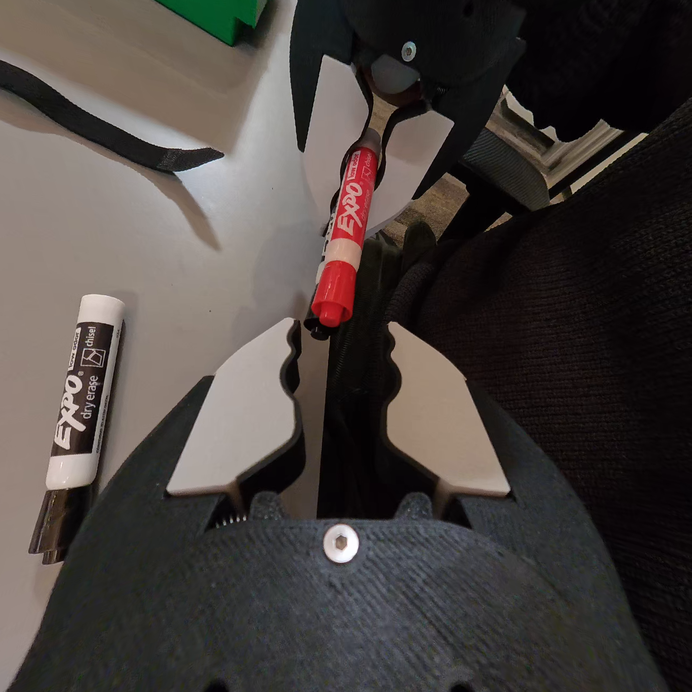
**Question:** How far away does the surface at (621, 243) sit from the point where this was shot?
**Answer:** 18.2 cm

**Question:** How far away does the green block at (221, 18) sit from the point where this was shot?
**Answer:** 26.3 cm

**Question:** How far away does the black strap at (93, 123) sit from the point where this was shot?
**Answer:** 19.5 cm

